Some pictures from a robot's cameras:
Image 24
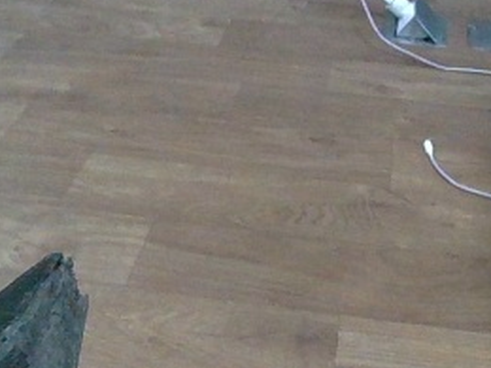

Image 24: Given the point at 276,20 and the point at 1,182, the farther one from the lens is the point at 276,20.
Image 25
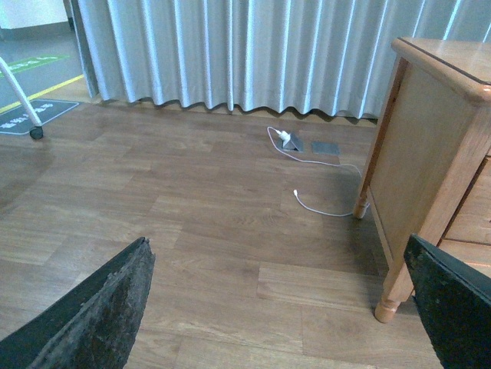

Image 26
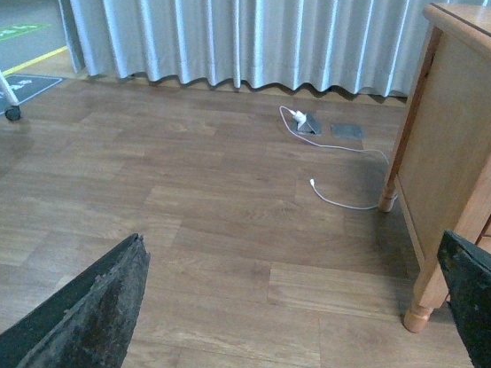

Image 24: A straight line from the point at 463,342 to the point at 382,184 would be 28.3 cm long.
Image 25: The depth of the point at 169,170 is 119.4 cm.
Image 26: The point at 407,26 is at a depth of 149.1 cm.
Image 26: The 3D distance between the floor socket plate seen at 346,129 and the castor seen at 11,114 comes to 132.0 cm.
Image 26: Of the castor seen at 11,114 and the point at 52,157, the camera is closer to the point at 52,157.
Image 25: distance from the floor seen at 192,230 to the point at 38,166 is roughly 71.9 cm
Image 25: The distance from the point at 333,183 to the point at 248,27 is 86.0 cm.
